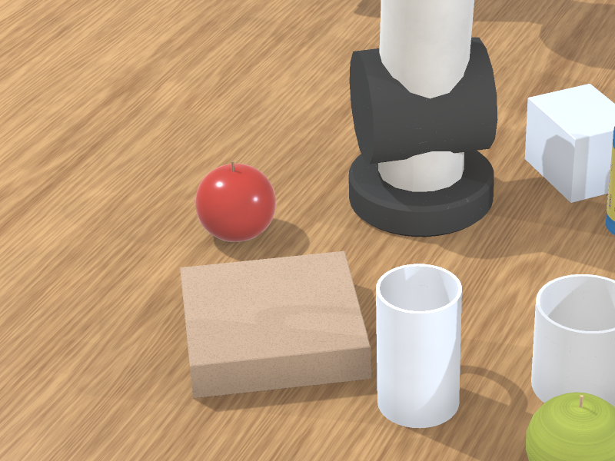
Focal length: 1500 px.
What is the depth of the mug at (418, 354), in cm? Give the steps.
Physical span ≈ 13.2 cm
Endpoints: (418, 263), (418, 427)
Span in pixels = 427 - 263 = 164 px
Depth = focal length * physical span / span in pixels = 1500 * 13.2 / 164 = 120.7 cm
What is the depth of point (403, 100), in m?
1.381
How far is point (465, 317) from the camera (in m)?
1.332
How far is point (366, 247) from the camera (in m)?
1.431
